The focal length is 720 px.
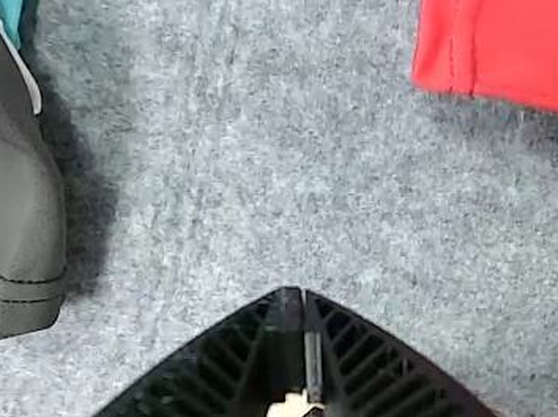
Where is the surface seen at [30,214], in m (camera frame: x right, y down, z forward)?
(-0.071, 0.002, 0.213)

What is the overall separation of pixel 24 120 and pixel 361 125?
0.098 metres

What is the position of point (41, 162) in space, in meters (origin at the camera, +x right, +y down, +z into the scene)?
(-0.066, -0.013, 0.206)

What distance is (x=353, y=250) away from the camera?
0.233m

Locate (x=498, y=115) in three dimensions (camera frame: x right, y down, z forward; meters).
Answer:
(0.069, -0.029, 0.219)

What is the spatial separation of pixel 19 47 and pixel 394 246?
13.5cm

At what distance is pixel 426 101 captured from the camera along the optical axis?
0.722ft

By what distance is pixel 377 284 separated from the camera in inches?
9.21

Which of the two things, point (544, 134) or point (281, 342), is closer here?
point (281, 342)

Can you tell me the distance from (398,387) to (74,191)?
0.548 ft

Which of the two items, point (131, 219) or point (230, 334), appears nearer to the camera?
point (230, 334)

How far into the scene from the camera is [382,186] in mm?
227

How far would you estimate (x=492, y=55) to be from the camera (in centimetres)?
19.9

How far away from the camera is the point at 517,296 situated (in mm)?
229

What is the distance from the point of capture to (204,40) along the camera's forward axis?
0.225 metres

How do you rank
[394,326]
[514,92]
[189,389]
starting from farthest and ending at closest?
[394,326]
[514,92]
[189,389]

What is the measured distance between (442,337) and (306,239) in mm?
56

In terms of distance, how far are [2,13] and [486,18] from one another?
0.471 feet

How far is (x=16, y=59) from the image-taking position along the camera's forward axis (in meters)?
0.219

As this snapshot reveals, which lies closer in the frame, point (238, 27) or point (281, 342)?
point (281, 342)

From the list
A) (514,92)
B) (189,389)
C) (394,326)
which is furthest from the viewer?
(394,326)

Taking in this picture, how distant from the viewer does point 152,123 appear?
0.233 meters

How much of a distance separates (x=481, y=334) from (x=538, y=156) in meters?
0.061
